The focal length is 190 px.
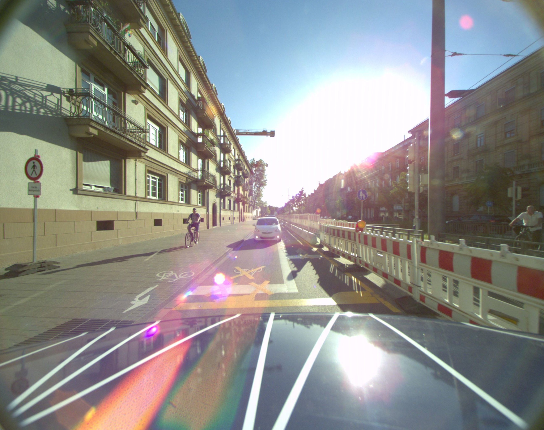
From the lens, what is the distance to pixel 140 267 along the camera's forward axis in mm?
5878

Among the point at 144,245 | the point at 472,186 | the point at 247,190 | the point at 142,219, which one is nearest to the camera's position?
the point at 144,245

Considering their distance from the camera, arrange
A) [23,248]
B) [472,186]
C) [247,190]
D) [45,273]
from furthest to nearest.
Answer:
[247,190]
[472,186]
[23,248]
[45,273]

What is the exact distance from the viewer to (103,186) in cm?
822

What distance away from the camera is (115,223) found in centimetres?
858

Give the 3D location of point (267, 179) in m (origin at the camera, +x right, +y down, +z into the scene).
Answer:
(-2.08, -13.38, 68.60)

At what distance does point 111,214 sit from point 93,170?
189 centimetres

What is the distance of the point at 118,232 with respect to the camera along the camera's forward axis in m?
8.72

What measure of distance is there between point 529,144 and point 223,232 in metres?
34.9

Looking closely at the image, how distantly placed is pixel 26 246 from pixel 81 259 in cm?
132

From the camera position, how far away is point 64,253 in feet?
21.2

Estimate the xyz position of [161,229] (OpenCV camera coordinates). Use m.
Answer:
(-7.01, 0.80, 12.06)

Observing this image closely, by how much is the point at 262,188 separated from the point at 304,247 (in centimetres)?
6019

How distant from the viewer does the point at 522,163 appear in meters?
21.9

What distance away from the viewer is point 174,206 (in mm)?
13599

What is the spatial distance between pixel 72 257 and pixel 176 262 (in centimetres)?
374

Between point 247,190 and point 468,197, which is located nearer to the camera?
point 468,197

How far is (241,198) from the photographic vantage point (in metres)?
36.0

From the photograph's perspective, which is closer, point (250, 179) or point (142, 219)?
point (142, 219)

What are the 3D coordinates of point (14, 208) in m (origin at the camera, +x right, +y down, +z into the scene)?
(-7.14, -0.24, 5.27)

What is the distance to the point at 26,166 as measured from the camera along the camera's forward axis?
548cm

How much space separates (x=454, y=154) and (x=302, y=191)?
2499cm
